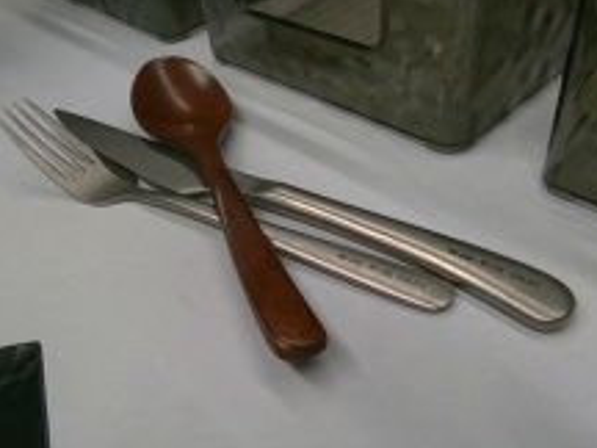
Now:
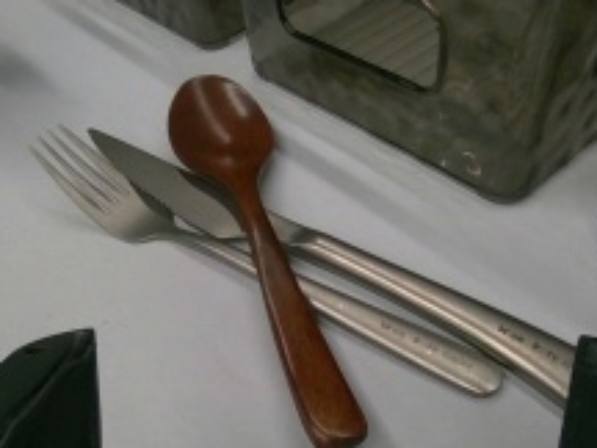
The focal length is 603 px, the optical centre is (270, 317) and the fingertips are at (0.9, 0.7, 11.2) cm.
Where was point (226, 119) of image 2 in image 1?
[186, 91]
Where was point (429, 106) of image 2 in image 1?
[378, 70]
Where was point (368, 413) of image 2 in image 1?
[328, 329]
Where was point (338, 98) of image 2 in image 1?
[294, 73]
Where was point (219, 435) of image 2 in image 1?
[184, 362]
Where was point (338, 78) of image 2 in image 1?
[294, 55]
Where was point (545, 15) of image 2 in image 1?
out of view
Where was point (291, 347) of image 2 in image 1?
[252, 274]
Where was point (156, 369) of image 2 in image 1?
[121, 311]
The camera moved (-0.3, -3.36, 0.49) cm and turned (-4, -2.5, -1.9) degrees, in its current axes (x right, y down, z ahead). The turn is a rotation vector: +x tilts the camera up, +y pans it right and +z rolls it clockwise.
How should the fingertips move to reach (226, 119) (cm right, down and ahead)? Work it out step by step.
Same point in image 1: (186, 91)
Lens distortion: small
Without the rotation = (186, 91) rotated by (4, 2.5, 1.9) degrees = (219, 41)
Disparity in y = 41 − 119 = -78 px
Pixels from centre = 41 − 317 = -276 px
Depth = (focal length × move down − pixels from centre × move ahead) / disparity = (603 × (-3.36) − (-276) × 0.49) / (-78) = (-2026.08 − (-135.24)) / (-78) = -1890.84 / (-78) = 24.2 cm
Right of the camera = (x − centre x) × depth / focal length = (226 − 270) × 24.2 / 603 = -1.8 cm
Down from the camera = (y − centre y) × depth / focal length = (119 − 317) × 24.2 / 603 = -7.9 cm
Offset = (right, down, depth) − fingertips = (-1.8, -7.9, 24.2) − (0.9, 0.7, 11.2) = (-2.7, -8.6, 13.0) cm
Would the fingertips close on that exact spot? no
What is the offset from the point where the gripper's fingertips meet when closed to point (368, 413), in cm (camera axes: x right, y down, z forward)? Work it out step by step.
Same point in image 1: (328, 329)
Lens distortion: small
Without the rotation = (328, 329) rotated by (4, 2.5, 1.9) degrees = (355, 289)
Disparity in y = 289 − 413 = -124 px
Pixels from centre = 289 − 317 = -28 px
Depth = (focal length × move down − pixels from centre × move ahead) / disparity = (603 × (-3.36) − (-28) × 0.49) / (-124) = (-2026.08 − (-13.72)) / (-124) = -2012.36 / (-124) = 16.2 cm
Right of the camera = (x − centre x) × depth / focal length = (368 − 270) × 16.2 / 603 = 2.6 cm
Down from the camera = (y − centre y) × depth / focal length = (413 − 317) × 16.2 / 603 = 2.6 cm
Offset = (right, down, depth) − fingertips = (2.6, 2.6, 16.2) − (0.9, 0.7, 11.2) = (1.7, 1.9, 5.0) cm
Would the fingertips close on that exact spot? no
